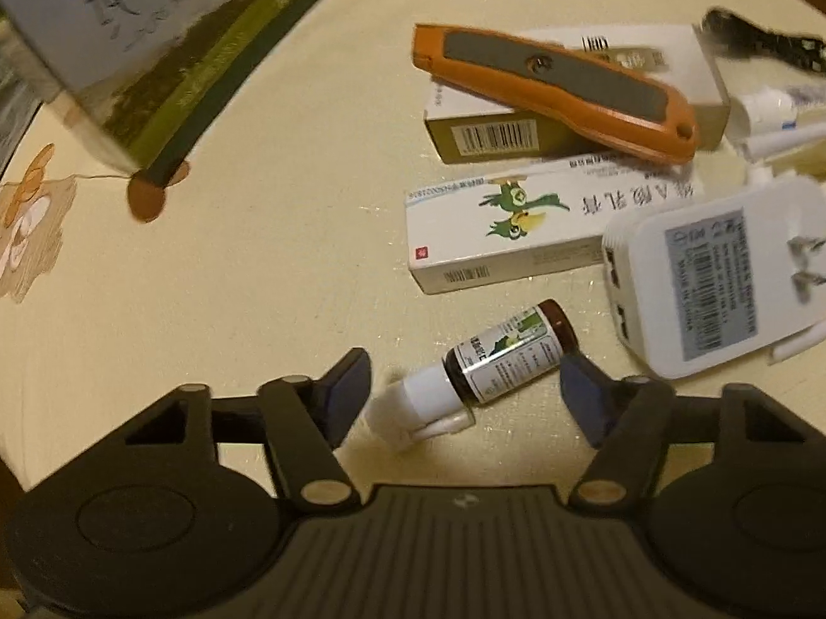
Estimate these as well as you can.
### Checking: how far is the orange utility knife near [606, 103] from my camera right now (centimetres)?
approximately 17.2 cm

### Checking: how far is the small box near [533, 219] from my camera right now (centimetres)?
approximately 18.5 cm

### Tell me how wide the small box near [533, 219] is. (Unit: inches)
approximately 1.8 in

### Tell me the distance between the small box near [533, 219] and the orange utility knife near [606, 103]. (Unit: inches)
approximately 2.2 in

